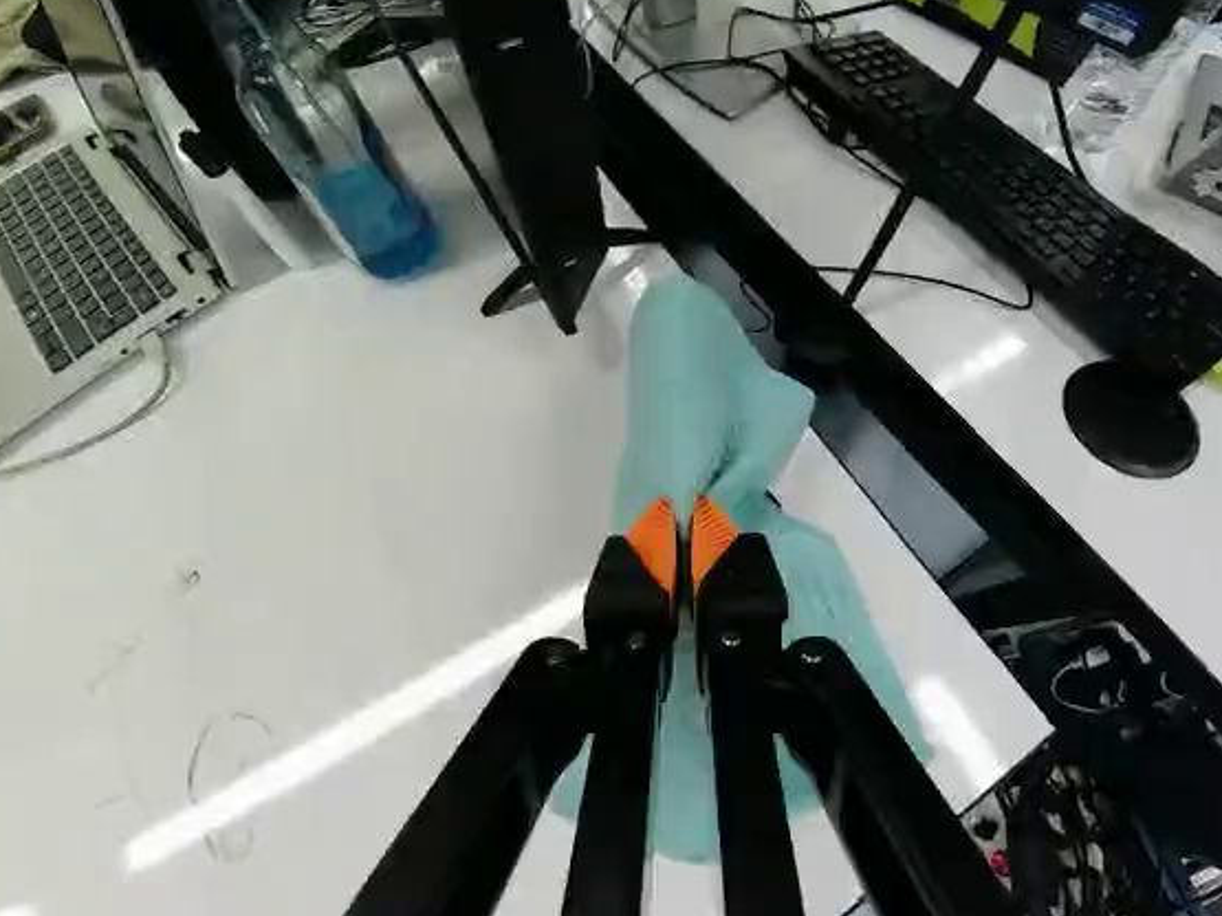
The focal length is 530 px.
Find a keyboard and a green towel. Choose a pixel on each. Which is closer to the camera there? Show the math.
Keyboard: pixel (1135, 291), depth: about 38.0 cm
Green towel: pixel (718, 423), depth: about 19.9 cm
Compare the depths: 19.9 < 38.0
Closer: green towel
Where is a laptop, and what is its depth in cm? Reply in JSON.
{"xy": [82, 254], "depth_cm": 41.9}
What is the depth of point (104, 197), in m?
0.45
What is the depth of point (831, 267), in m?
0.42
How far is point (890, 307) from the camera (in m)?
0.41
